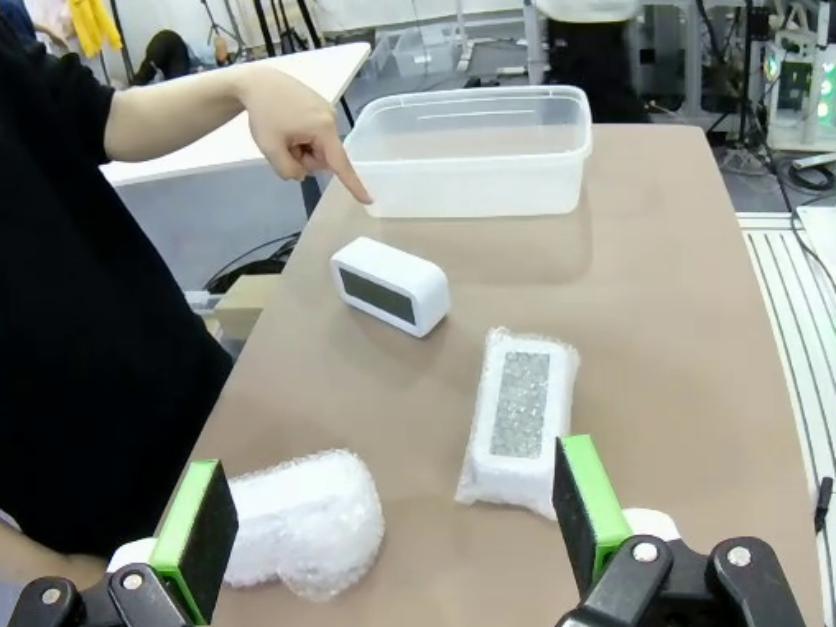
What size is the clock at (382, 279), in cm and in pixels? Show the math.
True span ≈ 14.0 cm
Edge pixels: (333, 255), (447, 311)
Span in pixels = √((447 - 333)² + (311 - 255)²) = 127 px
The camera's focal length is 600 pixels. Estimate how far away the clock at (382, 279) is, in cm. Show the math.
Depth = focal length × true span / span in pixels = 600 × 14.0 / 127 = 66.1 cm
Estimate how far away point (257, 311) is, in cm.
178.8
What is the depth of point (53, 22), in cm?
327.9
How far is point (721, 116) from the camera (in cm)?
218.3
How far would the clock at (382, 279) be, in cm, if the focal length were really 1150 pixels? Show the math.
Depth = focal length × true span / span in pixels = 1150 × 14.0 / 127 = 126.8 cm
